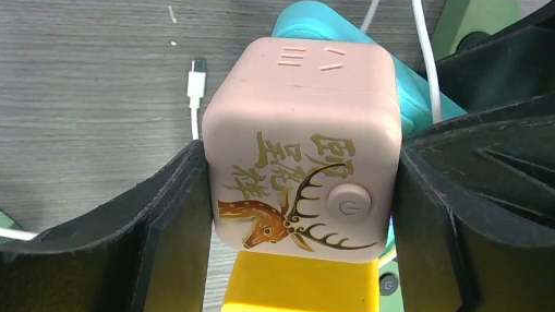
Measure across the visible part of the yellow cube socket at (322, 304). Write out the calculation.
Physical size ≈ 5.7 cm
Endpoints: (222, 304), (378, 304)
Apparent size = 378 - 222 = 156 px
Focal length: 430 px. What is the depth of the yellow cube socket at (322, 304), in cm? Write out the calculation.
Distance from the camera = focal length * physical size / apparent size = 430 * 5.7 / 156 = 15.7 cm
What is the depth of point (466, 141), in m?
0.15
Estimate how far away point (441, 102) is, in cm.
18.0
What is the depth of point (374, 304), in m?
0.15
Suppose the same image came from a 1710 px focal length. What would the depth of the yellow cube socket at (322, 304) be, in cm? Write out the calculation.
Distance from the camera = focal length * physical size / apparent size = 1710 * 5.7 / 156 = 62.5 cm
